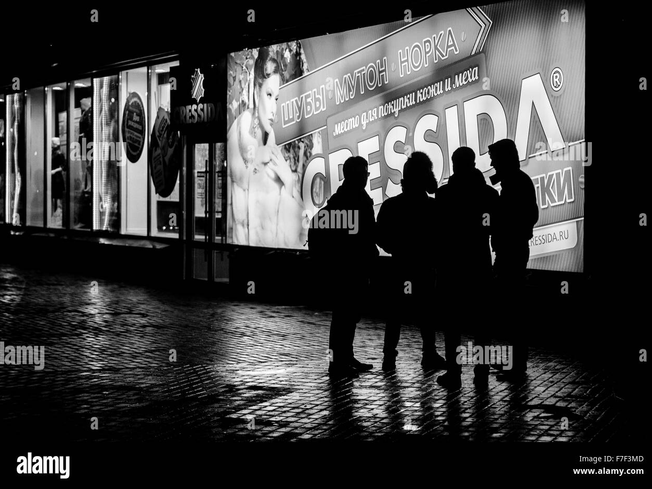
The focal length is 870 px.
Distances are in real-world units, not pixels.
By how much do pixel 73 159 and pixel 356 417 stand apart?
14.9 metres

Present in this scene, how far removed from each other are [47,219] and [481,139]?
43.7ft

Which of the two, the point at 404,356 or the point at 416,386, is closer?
the point at 416,386

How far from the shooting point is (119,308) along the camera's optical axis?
12.8m

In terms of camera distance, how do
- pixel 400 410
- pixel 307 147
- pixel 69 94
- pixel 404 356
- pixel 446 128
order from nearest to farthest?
pixel 400 410, pixel 404 356, pixel 446 128, pixel 307 147, pixel 69 94

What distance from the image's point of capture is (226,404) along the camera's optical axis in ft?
22.2

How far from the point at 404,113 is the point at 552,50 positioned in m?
2.44

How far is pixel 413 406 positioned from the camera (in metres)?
6.65

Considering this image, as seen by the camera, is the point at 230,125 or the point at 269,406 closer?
the point at 269,406

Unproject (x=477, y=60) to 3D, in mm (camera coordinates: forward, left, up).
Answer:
(10718, -1871, 2264)

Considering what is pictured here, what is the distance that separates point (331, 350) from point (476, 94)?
432 centimetres

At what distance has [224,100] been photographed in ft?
48.1

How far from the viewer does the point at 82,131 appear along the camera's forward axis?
759 inches

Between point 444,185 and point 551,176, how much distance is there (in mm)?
2913

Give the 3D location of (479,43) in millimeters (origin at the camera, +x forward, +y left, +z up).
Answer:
(10694, -1886, 2478)

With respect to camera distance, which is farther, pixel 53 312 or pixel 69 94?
pixel 69 94

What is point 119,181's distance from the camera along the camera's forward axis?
1785cm

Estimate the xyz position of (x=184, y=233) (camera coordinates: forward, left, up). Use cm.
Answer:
(1584, 258, 19)

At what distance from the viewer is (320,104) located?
1294 centimetres

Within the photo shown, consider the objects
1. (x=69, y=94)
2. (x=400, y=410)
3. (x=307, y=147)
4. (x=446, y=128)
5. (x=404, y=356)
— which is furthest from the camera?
(x=69, y=94)

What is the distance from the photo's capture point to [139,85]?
17362 millimetres

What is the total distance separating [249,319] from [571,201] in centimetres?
447

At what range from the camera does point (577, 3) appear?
9.61 meters
